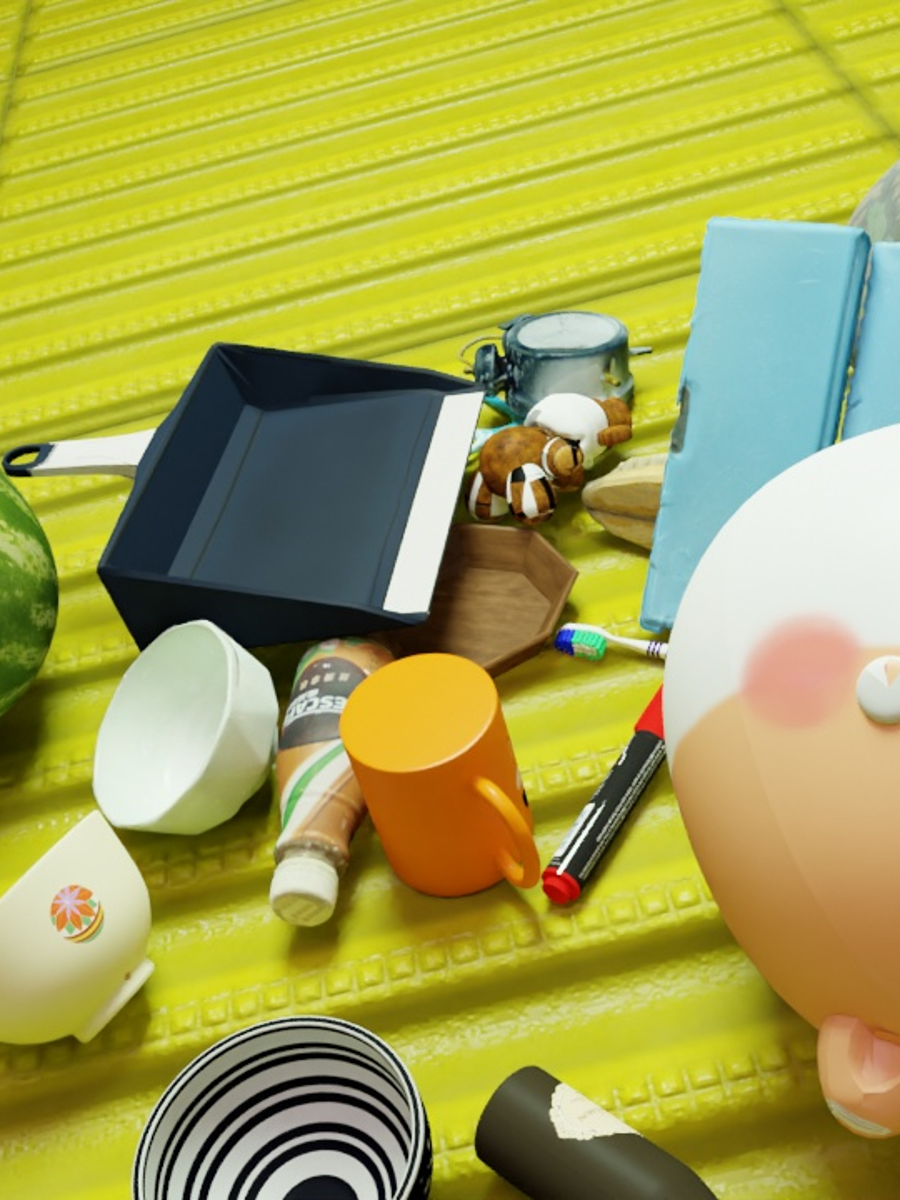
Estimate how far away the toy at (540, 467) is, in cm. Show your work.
Edges: (484, 520), (612, 397)
Actual size ≈ 11.1 cm
Size in the image = sqrt((612 - 484)^2 + (520 - 397)^2) = 178 px
Focal length ≈ 1530 px
Depth = focal length * actual size / size in the image = 1530 * 11.1 / 178 = 95.4 cm
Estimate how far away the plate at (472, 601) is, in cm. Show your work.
Edges: (378, 640), (576, 569)
Actual size ≈ 12.3 cm
Size in the image = sqrt((576 - 378)^2 + (640 - 569)^2) = 210 px
Depth = focal length * actual size / size in the image = 1530 * 12.3 / 210 = 89.6 cm
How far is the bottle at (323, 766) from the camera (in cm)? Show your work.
Edges: (347, 638), (292, 926)
Actual size ≈ 15.3 cm
Size in the image = sqrt((347 - 292)^2 + (926 - 638)^2) = 293 px
Depth = focal length * actual size / size in the image = 1530 * 15.3 / 293 = 79.9 cm
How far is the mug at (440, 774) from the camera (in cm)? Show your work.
Edges: (403, 657), (470, 894)
Actual size ≈ 12.0 cm
Size in the image = sqrt((470 - 403)^2 + (894 - 657)^2) = 246 px
Depth = focal length * actual size / size in the image = 1530 * 12.0 / 246 = 74.6 cm
